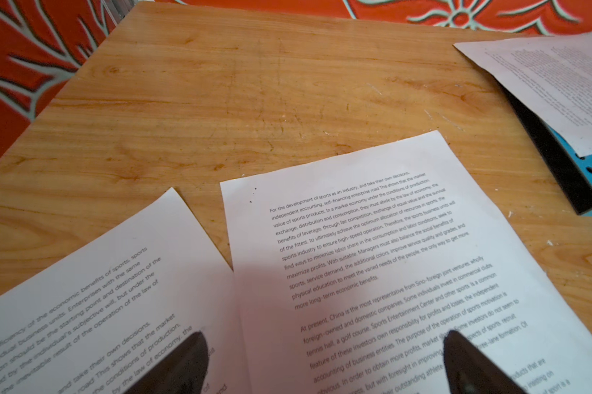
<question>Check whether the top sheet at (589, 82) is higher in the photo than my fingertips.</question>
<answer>Yes.</answer>
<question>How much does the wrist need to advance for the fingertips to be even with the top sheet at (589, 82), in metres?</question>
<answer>The top sheet at (589, 82) is 0.248 metres ahead.</answer>
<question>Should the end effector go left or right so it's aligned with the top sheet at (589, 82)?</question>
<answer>I'm going with right.</answer>
